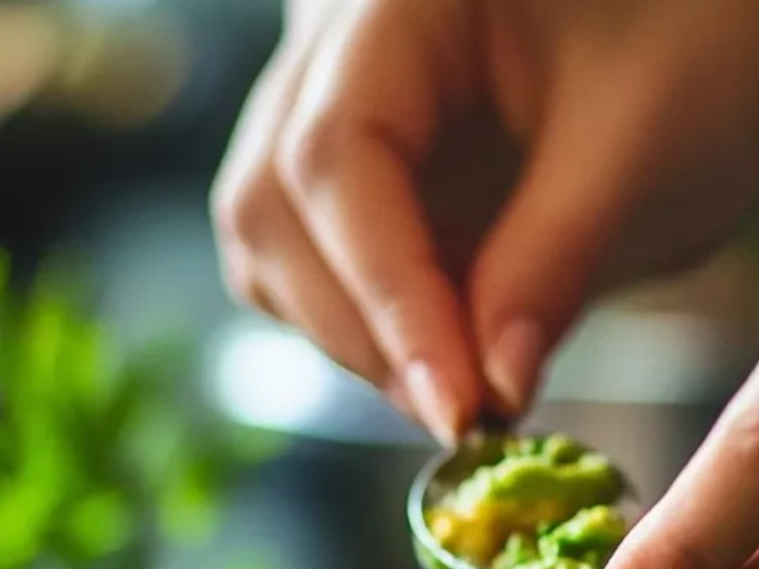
distance camera pixel <737, 121>
Round it. Say it as you would aloud.
seventy-four centimetres

Find the real distance, not the image one, between pixel <481, 24> and the mashed avocado on spoon at <535, 514>. Round it. Say it as you would aloud.
fourteen centimetres

pixel <481, 24> or pixel <471, 566> nearer to camera
pixel <471, 566>

How far is pixel <561, 33> located from pixel <471, 566>? Round it. Say it as you would aloud.
fifteen centimetres

What distance is the mashed avocado on spoon at <535, 514> from the camera at? Round it. Say it as you would aloud.
sixty-three centimetres

I need to know: is pixel <561, 33> over 44 centimetres from the camera? (Y/N)
Y

